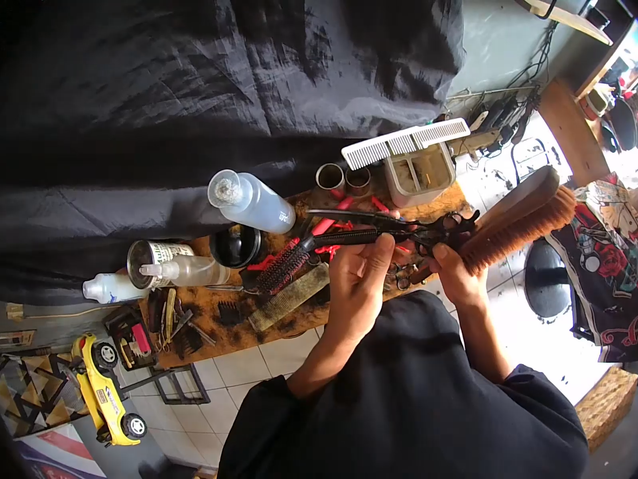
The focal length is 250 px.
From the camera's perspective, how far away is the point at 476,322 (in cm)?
25.3

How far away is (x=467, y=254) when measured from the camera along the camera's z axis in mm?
213

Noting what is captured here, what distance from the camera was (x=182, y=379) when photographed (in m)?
1.421

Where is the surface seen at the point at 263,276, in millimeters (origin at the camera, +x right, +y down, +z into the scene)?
(-88, 57, 378)

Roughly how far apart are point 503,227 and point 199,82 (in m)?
0.279

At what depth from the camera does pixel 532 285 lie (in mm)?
1024

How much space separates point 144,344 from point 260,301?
0.844 metres

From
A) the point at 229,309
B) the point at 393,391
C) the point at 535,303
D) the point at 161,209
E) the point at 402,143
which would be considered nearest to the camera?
the point at 393,391

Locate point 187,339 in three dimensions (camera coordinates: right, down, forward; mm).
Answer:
(-292, 215, 450)

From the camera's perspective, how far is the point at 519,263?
1.084m

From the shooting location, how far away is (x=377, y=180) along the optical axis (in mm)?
406

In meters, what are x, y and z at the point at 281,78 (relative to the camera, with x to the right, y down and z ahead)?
(-0.037, -0.149, 0.190)

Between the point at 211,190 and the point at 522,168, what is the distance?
1712mm

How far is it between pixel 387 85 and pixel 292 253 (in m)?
0.276

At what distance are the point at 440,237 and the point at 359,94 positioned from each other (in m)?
0.186

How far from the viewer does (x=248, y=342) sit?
0.430m

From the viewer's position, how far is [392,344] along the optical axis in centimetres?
31.1

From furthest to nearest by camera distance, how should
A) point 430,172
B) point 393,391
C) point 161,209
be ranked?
point 430,172 > point 161,209 > point 393,391

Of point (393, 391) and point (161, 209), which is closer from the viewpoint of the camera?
point (393, 391)

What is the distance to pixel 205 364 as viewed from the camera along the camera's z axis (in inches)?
55.43

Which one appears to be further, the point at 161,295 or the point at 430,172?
the point at 161,295

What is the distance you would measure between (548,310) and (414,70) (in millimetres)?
1684

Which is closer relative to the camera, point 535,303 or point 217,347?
point 217,347
